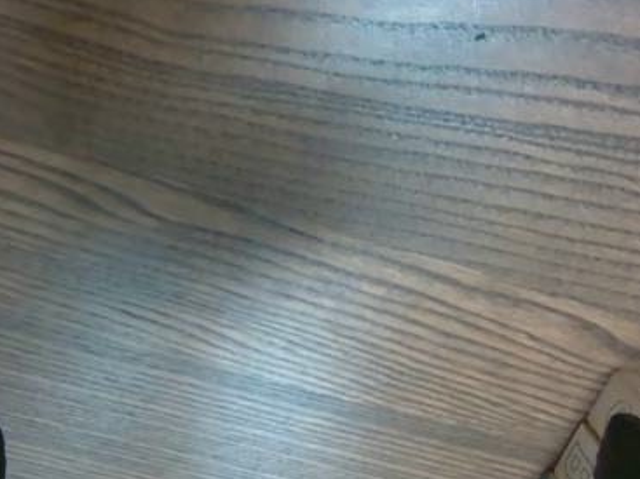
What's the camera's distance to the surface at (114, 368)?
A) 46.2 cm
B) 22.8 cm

B)

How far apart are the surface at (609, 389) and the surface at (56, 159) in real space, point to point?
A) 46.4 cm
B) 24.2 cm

B)

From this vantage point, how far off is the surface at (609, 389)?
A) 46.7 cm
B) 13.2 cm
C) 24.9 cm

C)

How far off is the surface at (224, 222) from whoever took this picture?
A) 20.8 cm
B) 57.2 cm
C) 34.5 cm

A)

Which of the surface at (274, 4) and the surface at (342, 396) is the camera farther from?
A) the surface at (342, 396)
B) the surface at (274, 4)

A)

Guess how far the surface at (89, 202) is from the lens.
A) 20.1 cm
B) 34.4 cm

A)

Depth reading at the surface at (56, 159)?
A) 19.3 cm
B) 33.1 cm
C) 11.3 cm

A)

